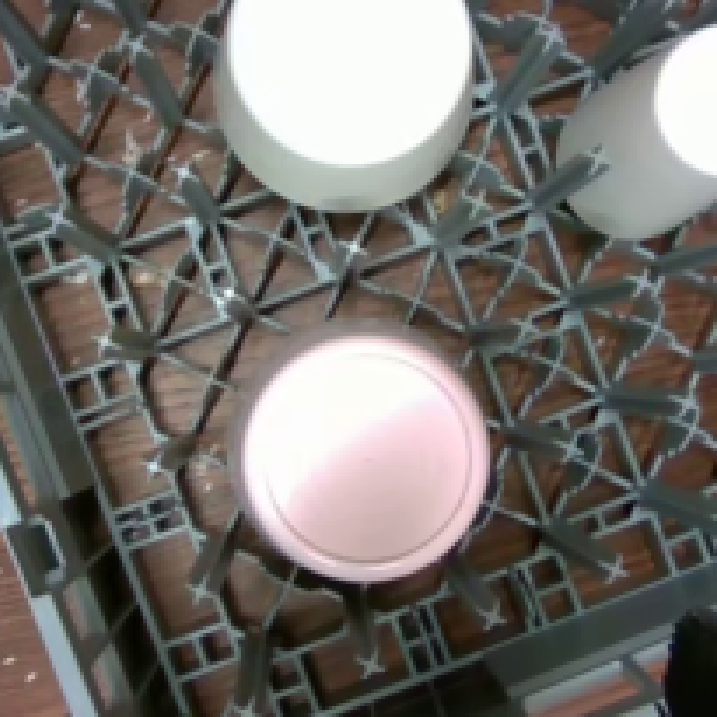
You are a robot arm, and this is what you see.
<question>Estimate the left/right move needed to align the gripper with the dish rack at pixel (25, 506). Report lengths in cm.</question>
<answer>Left by 11.6 cm.</answer>
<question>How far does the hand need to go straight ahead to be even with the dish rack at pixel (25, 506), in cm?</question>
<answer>16.3 cm.</answer>
